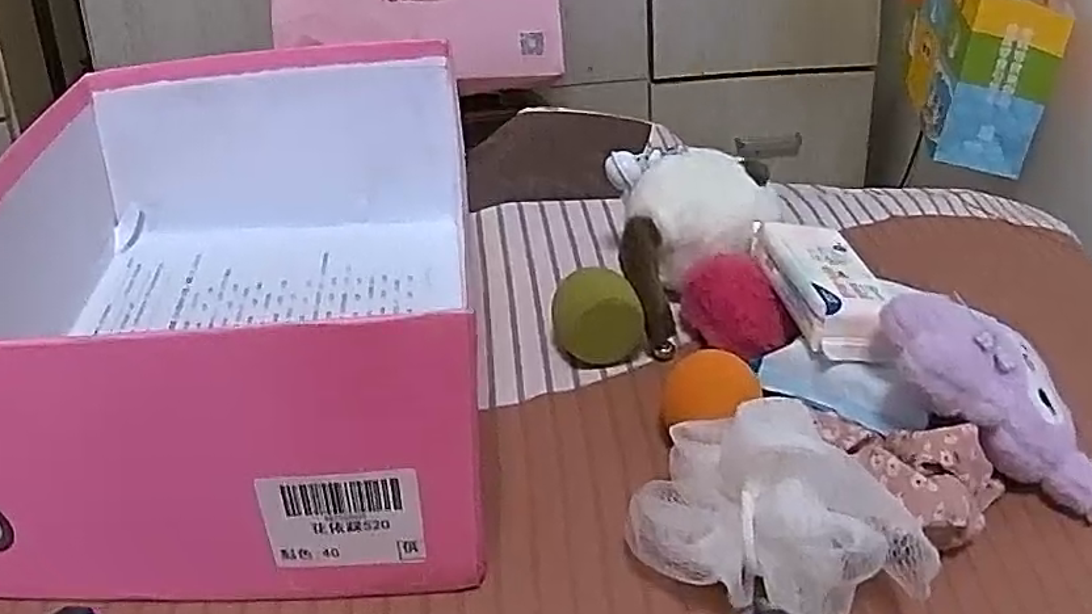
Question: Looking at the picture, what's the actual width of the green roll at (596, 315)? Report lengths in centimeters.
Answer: 3.9 centimeters

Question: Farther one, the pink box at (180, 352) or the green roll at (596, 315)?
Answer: the green roll

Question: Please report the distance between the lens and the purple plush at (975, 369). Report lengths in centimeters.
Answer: 31.4 centimeters

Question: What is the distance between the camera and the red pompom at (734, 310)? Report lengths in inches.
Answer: 16.0 inches

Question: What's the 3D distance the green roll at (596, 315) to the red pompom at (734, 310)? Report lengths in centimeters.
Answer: 6.1 centimeters

